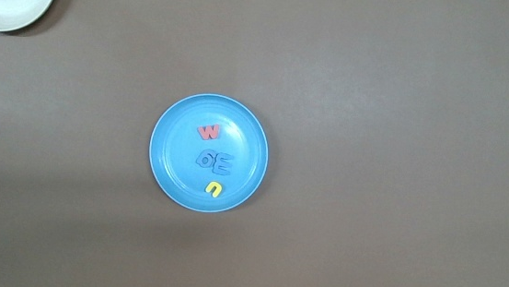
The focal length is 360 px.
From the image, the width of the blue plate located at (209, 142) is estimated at 19.7 cm.
